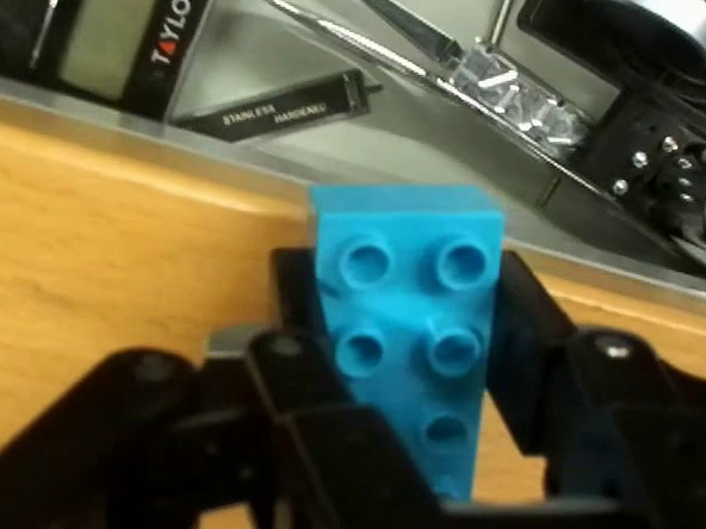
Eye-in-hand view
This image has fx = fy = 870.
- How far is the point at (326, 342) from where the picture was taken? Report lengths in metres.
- 0.13m
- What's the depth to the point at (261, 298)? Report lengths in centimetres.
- 18cm
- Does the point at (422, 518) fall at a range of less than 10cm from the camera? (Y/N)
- Y
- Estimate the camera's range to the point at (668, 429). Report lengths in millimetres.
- 105mm
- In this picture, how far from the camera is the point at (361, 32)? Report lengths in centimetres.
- 37cm
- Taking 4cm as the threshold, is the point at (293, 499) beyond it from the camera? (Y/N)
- Y
